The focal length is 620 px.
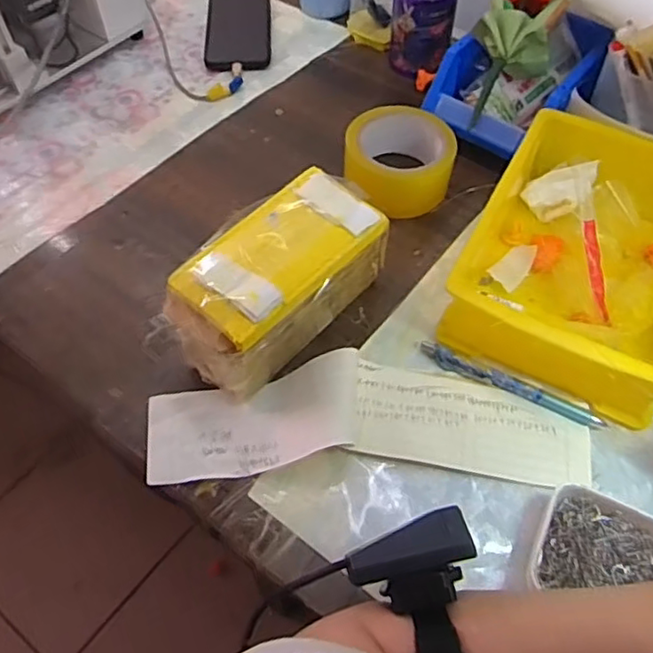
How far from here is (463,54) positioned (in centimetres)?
62.0

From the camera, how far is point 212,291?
420mm

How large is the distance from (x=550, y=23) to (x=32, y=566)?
1.072 m

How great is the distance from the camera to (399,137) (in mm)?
602

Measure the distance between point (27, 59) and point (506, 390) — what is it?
0.579 m

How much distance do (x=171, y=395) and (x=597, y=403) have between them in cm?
32.0

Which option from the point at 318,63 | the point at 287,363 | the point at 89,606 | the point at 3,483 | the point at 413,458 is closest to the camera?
the point at 413,458

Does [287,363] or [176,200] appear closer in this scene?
[287,363]

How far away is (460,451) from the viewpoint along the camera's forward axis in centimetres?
44.3

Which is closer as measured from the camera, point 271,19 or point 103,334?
point 103,334

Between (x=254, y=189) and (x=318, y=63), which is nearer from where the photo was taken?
(x=254, y=189)

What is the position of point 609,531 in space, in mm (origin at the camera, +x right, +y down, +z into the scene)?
(180, 130, 397)

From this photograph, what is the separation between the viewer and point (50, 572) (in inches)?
40.20

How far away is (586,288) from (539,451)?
0.451 feet

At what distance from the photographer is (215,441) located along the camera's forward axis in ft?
1.477

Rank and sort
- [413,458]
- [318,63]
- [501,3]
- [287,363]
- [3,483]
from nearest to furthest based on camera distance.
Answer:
[413,458] < [287,363] < [501,3] < [318,63] < [3,483]

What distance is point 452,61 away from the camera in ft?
1.985

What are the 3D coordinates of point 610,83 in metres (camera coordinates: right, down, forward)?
(0.262, -0.223, 0.573)

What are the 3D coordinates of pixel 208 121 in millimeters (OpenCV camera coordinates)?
(-126, -219, 666)

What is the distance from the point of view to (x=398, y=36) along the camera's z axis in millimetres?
677

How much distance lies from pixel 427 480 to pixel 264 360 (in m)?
0.143

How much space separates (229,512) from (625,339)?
0.321 meters

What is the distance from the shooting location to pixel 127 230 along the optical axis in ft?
1.932
